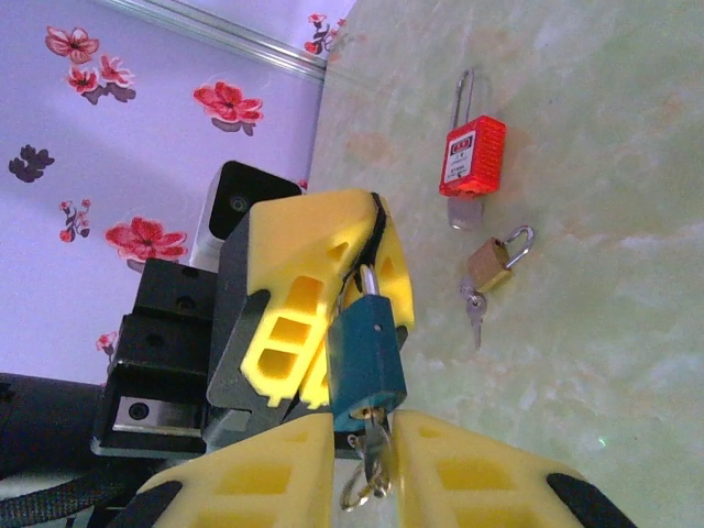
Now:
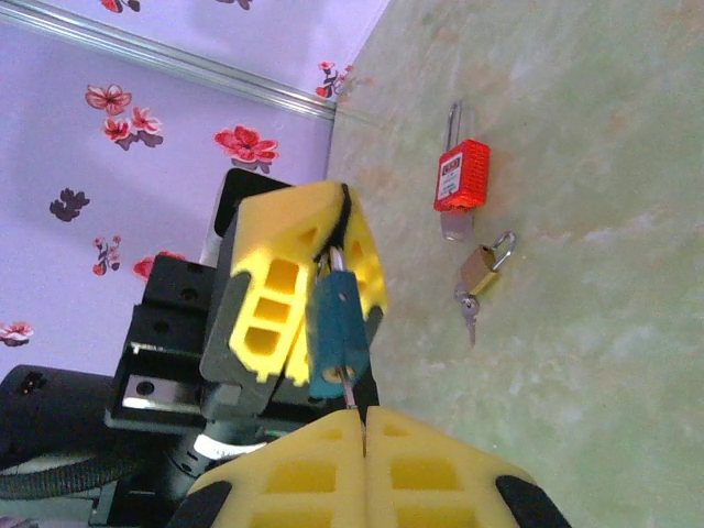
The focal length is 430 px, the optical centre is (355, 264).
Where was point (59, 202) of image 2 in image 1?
[20, 161]
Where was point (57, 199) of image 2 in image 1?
[17, 157]
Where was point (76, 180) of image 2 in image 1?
[40, 137]
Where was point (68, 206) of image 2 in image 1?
[30, 165]
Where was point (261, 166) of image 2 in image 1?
[244, 127]
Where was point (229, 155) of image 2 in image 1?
[209, 114]
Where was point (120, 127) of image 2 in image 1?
[87, 77]
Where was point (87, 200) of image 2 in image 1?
[51, 159]
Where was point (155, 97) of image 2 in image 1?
[126, 45]
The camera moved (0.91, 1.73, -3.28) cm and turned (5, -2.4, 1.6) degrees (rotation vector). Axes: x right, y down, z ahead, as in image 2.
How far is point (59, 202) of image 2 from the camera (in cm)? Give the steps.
Same point in image 1: (20, 161)
Lens distortion: small
Corrected for the turn = (20, 161) rotated by (-5, 2.4, -1.6) degrees = (51, 211)
Disparity in y = 211 - 202 = 9 px, too small to triangulate
Depth by eye ≈ 67.5 cm
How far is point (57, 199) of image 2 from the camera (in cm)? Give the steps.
Same point in image 1: (17, 157)
Lens distortion: small
Corrected for the turn = (17, 157) rotated by (-5, 2.4, -1.6) degrees = (48, 207)
Disparity in x = 48 - 57 = -9 px, too small to triangulate
Depth by eye ≈ 67.5 cm
